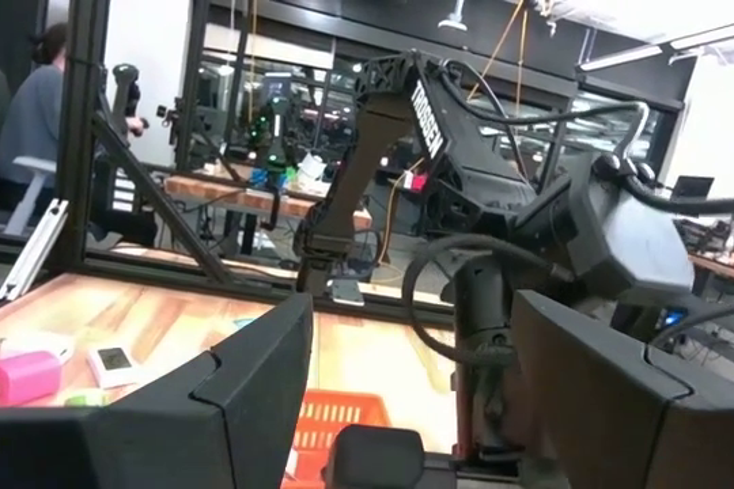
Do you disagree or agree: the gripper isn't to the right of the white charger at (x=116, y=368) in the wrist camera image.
disagree
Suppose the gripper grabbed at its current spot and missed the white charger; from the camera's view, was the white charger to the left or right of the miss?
left
